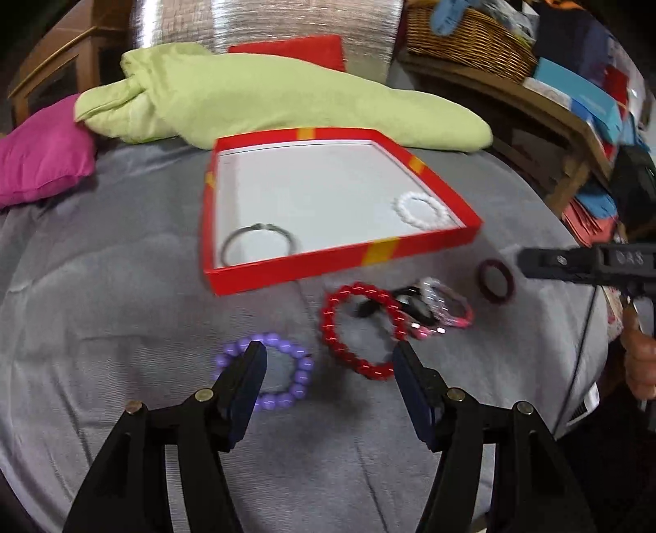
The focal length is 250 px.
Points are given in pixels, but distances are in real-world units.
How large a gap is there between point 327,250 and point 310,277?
2.9cm

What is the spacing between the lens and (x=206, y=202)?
210mm

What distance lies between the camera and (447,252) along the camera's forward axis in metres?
0.232

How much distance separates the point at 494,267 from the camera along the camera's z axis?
0.229 meters

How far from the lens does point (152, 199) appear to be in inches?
10.05

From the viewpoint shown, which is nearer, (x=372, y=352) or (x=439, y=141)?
(x=372, y=352)

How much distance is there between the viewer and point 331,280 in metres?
0.199

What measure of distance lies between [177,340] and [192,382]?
0.111 ft

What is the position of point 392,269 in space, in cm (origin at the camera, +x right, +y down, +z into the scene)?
(5.5, -1.0, 21.1)

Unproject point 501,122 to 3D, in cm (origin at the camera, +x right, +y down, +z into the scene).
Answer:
(68.8, -62.8, 66.6)

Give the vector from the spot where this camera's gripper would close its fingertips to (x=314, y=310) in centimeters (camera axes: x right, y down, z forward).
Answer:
(-0.9, -1.3, 5.0)

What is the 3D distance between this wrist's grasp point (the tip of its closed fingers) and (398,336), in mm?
55

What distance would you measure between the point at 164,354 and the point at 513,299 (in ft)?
1.016

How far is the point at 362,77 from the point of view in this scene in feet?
2.448

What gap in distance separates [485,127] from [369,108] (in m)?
0.296

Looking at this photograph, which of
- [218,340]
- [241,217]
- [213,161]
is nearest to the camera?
[218,340]

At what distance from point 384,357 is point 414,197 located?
0.201m

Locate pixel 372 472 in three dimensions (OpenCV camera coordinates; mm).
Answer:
(26, 114, 116)

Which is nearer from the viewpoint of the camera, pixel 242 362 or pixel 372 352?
pixel 242 362

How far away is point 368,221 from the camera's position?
0.803ft

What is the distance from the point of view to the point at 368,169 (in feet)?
1.041

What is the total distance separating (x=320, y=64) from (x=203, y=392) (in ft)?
3.196

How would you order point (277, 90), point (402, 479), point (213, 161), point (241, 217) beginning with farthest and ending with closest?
1. point (277, 90)
2. point (213, 161)
3. point (241, 217)
4. point (402, 479)

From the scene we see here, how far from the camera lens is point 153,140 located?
1.016ft

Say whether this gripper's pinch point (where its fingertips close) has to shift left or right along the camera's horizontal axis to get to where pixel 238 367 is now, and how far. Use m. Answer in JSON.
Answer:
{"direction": "left", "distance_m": 0.037}

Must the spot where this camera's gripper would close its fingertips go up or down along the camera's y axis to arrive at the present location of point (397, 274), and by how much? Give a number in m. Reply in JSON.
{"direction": "up", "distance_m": 0.040}

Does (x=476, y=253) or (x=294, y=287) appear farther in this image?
(x=476, y=253)
